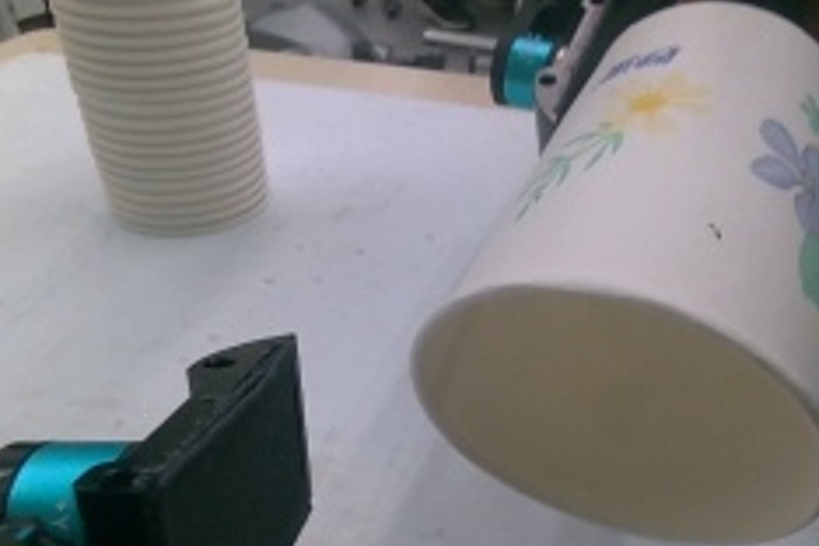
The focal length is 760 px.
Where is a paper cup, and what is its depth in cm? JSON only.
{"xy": [624, 362], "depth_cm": 10.3}
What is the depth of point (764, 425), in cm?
10.2
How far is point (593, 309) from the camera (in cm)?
9.8
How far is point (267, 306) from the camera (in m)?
0.30
